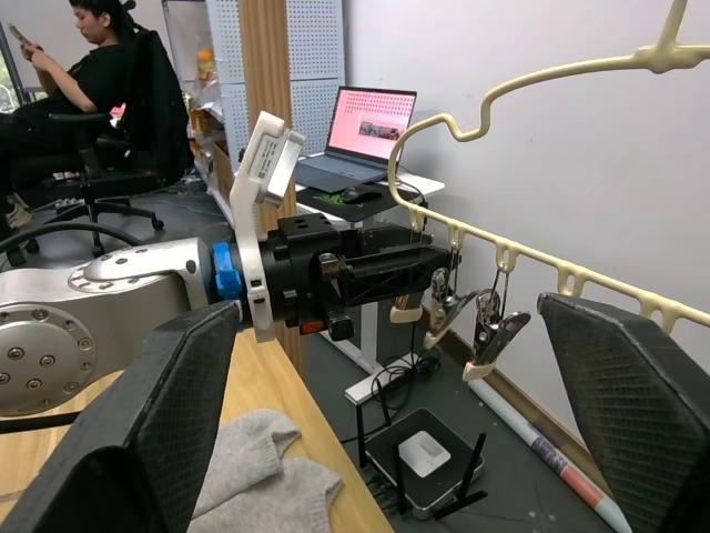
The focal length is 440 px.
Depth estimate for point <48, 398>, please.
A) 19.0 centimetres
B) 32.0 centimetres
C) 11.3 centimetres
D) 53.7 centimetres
A
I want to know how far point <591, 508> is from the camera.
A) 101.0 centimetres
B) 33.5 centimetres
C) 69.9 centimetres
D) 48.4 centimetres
A
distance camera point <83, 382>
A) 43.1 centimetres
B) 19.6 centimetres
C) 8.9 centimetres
B
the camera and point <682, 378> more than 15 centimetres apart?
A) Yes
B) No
B
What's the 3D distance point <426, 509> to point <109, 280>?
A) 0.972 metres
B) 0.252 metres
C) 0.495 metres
A
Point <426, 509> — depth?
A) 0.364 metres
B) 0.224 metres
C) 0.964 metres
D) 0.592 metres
C
